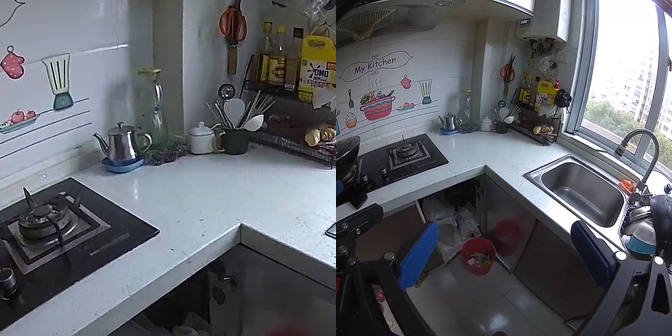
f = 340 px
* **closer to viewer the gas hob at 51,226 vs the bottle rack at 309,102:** gas hob
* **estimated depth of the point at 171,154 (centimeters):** 98.0
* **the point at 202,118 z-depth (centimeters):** 108.6
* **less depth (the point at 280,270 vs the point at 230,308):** point at 280,270
